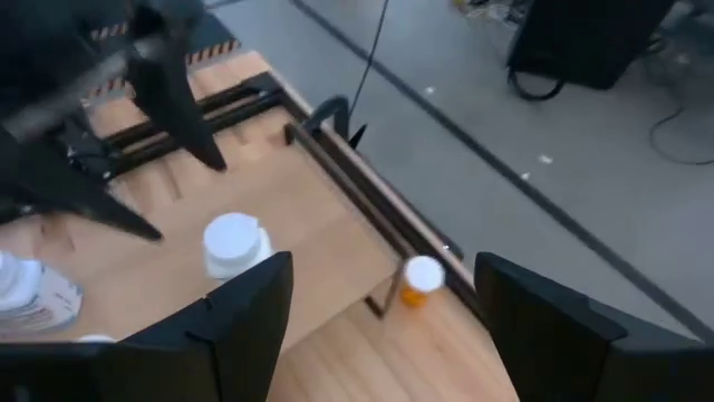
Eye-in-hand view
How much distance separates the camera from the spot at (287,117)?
662 millimeters.
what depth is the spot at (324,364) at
Estimated at 430 millimeters.
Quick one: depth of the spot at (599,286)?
Around 1437 millimeters.
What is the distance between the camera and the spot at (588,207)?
Depth: 1647 millimeters.
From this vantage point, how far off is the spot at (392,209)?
546 millimeters.
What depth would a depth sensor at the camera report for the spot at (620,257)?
That's 1507 millimeters.
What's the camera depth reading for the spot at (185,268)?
About 340 millimeters.
